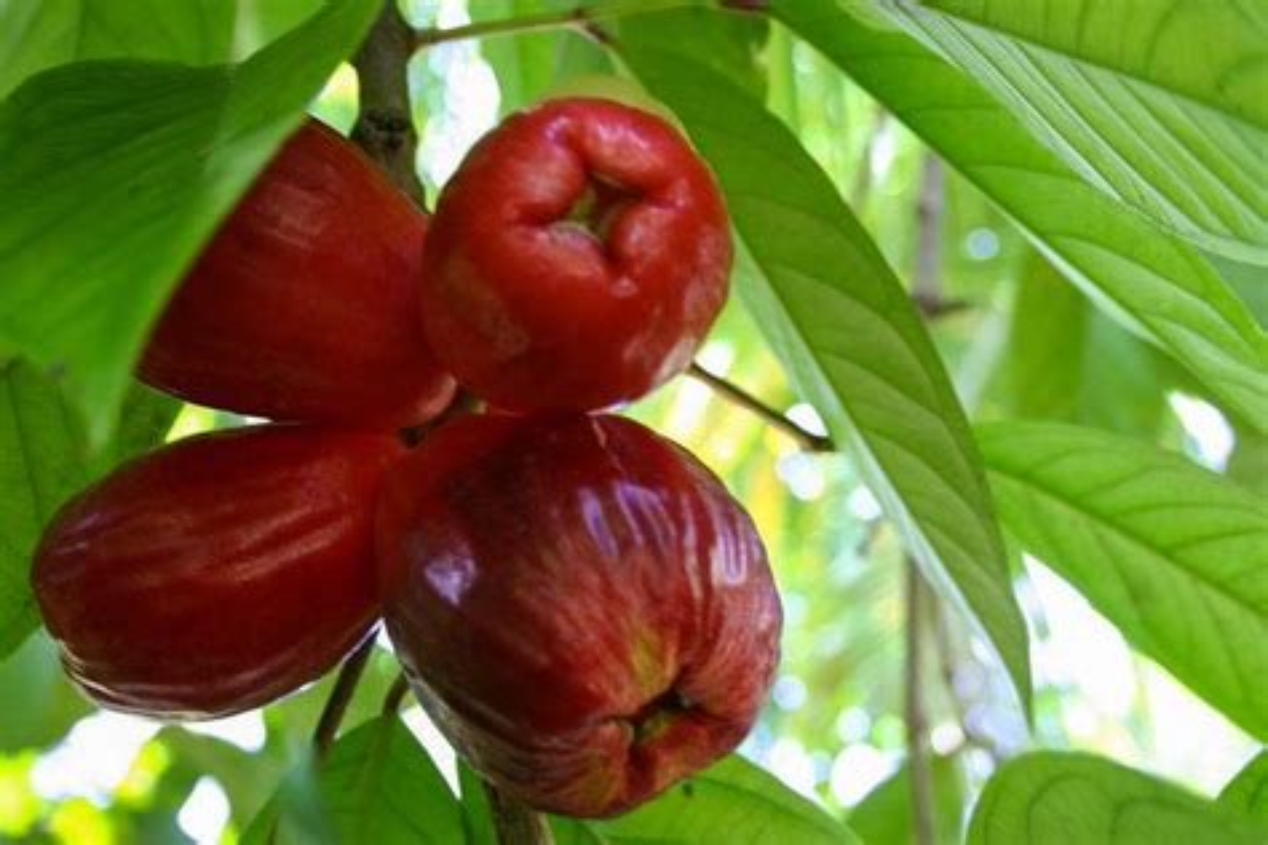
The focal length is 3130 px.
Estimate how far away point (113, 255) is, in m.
0.41
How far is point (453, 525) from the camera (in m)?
0.47
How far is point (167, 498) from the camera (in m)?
0.49
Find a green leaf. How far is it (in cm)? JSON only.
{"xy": [849, 343], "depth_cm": 56.4}
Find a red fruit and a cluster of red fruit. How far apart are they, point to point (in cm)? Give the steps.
Red fruit: at (573, 605), depth ≈ 45.7 cm
Cluster of red fruit: at (466, 517), depth ≈ 46.8 cm
Difference across the image ≈ 2.0 cm
Depth difference = 46.8 - 45.7 = 1.1 cm
Total distance = √(difference across the image² + depth difference²) = √(2.0² + 1.1²) = 2.3 cm
